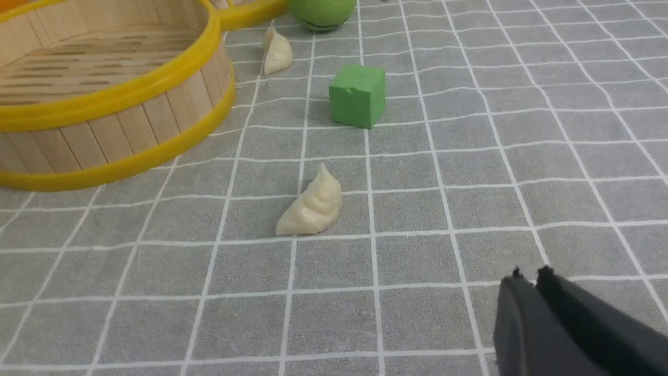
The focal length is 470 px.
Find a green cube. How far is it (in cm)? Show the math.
Pixel: (358, 84)
Endpoints: (353, 125), (360, 66)
Apparent span = √((360 − 353)² + (125 − 66)²) = 59 px
Actual span ≈ 4.7 cm
Distance = focal length × actual span ÷ apparent span = 470 × 4.7 ÷ 59 = 37.4 cm
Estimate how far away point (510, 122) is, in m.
0.37
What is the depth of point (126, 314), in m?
0.26
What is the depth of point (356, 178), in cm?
33.5
